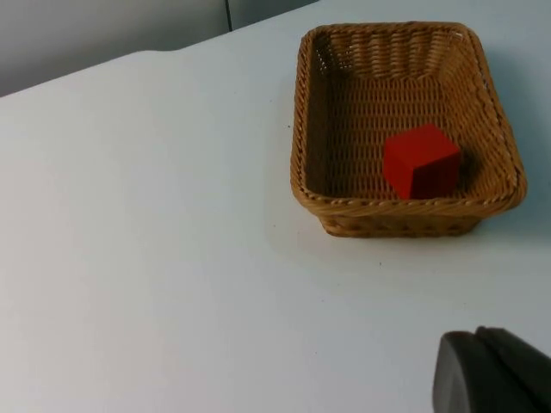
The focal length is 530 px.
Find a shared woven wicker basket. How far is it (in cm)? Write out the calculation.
Pixel: (303, 129)
Edge pixels: (294, 129), (511, 129)
Span in the image = 511 − 294 = 217 px
Actual span ≈ 20.2 cm
Distance from the camera = focal length × actual span ÷ span in the image = 530 × 20.2 ÷ 217 = 49.3 cm
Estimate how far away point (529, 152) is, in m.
0.56
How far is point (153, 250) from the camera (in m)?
0.50
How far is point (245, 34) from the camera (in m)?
0.76
